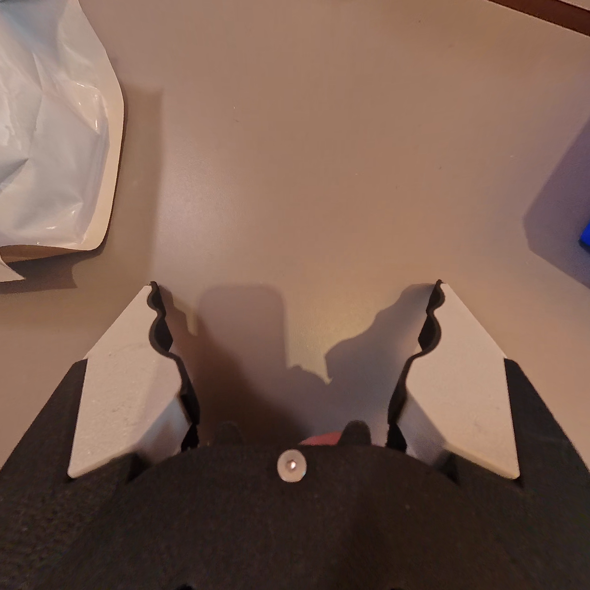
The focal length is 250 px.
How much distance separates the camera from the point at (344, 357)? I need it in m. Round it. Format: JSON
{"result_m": 0.14}
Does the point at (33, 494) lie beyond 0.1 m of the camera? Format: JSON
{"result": false}
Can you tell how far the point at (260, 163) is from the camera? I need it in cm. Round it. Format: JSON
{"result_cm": 15}
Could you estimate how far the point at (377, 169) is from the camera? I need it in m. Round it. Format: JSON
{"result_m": 0.15}
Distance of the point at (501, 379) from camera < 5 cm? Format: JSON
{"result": false}
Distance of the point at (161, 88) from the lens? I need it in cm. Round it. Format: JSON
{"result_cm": 16}
